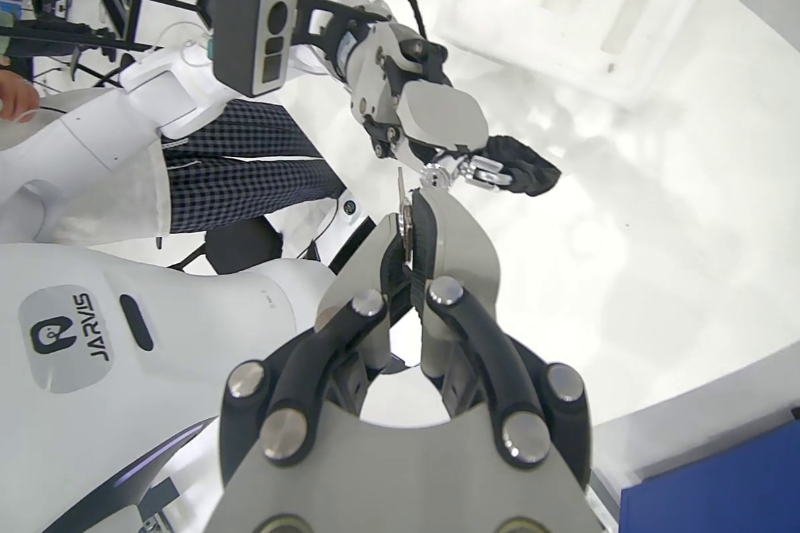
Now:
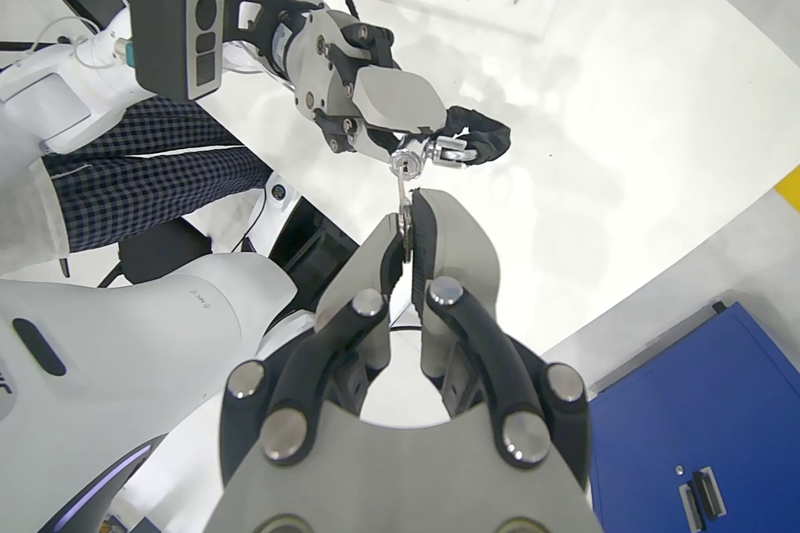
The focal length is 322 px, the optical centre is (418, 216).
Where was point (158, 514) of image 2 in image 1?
[181, 479]
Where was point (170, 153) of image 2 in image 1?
[265, 159]
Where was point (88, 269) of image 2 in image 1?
[177, 249]
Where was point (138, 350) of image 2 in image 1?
[212, 338]
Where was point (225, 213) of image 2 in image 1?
[299, 216]
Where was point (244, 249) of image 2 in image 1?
[310, 255]
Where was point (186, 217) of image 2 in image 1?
[267, 216]
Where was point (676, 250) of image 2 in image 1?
[755, 351]
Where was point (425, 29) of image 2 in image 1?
[515, 86]
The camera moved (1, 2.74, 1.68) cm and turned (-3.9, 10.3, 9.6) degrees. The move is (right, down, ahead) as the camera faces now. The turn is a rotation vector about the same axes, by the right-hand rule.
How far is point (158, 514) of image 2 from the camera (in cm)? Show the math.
Same point in image 1: (181, 479)
Lens distortion: too large to triangulate
Depth ≈ 281.8 cm
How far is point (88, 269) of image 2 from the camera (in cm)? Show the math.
Same point in image 1: (177, 249)
Lens distortion: too large to triangulate
Depth ≈ 165.3 cm
